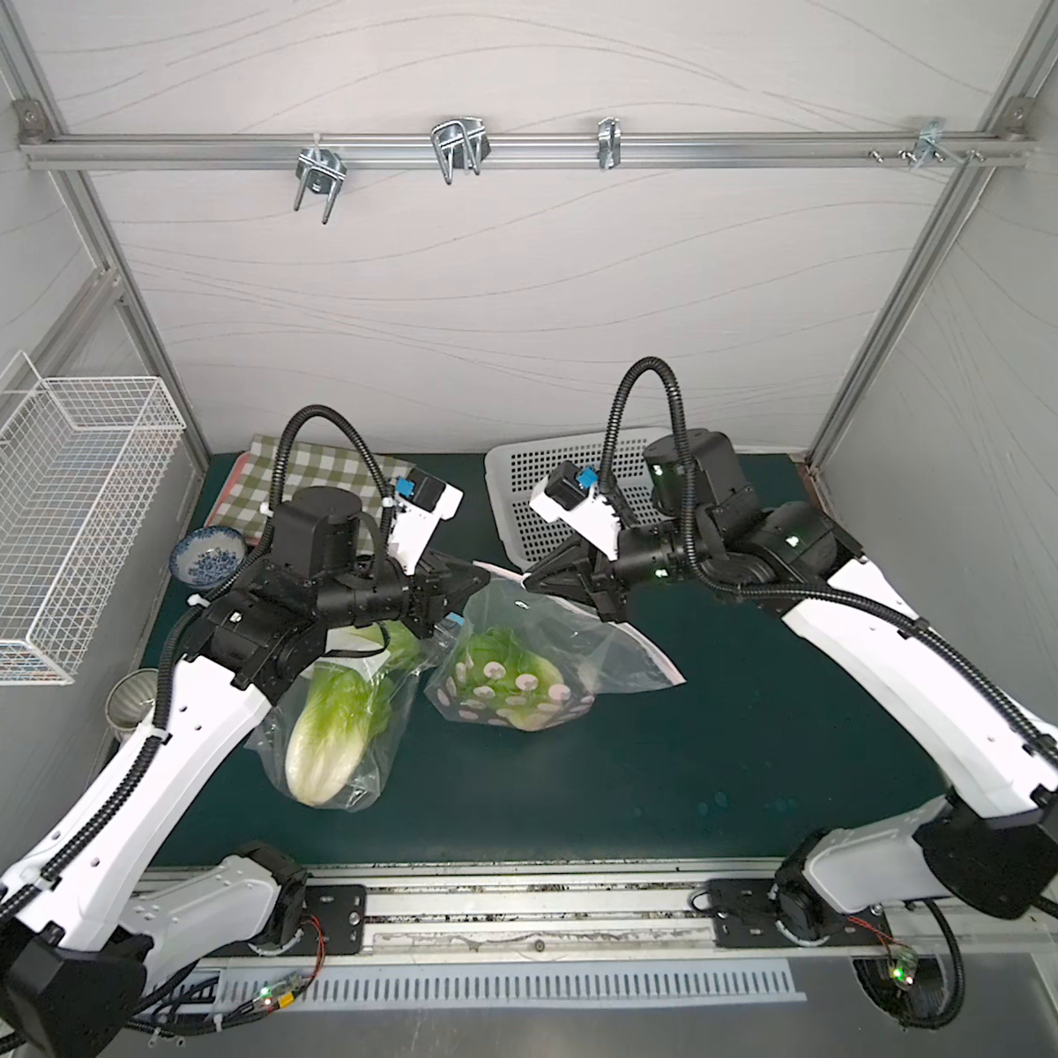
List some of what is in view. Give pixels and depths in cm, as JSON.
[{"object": "blue white porcelain bowl", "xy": [211, 562], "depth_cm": 106.7}, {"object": "aluminium base rail", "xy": [461, 910], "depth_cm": 76.4}, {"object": "aluminium top rail", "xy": [500, 147], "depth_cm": 79.3}]
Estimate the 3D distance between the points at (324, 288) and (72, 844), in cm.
81.7
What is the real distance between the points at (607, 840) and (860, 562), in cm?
51.5
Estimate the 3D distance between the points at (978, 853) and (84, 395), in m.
0.970
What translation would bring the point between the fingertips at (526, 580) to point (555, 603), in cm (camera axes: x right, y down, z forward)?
2.9, 2.3, -0.1
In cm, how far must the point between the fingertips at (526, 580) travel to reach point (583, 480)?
14.4
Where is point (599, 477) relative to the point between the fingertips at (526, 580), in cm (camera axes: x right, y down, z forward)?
5.4, -9.7, -11.1
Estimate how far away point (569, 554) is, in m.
0.599
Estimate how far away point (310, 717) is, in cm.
82.8
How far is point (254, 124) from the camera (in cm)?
82.1
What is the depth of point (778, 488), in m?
1.209
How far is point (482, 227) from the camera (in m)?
0.925
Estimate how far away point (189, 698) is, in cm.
45.6
